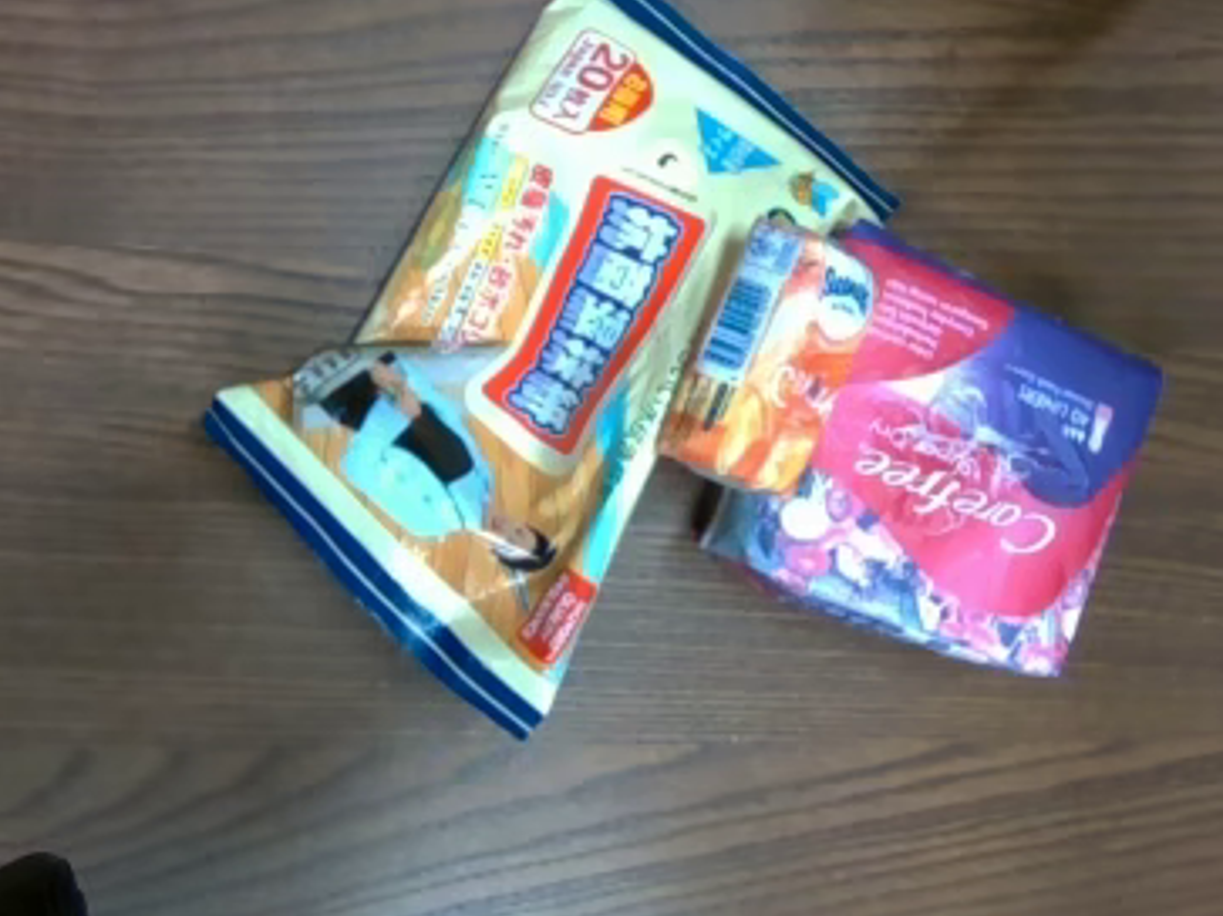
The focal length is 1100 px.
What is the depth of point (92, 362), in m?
0.35
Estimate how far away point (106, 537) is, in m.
0.35
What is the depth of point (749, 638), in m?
0.41
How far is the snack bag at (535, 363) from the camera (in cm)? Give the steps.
Actual size ≈ 21.6 cm
Edges: (353, 590), (761, 84)
Apparent size = √((761 - 353)² + (590 - 84)²) = 650 px
Depth = focal length · actual size / apparent size = 1100 · 21.6 / 650 = 36.6 cm
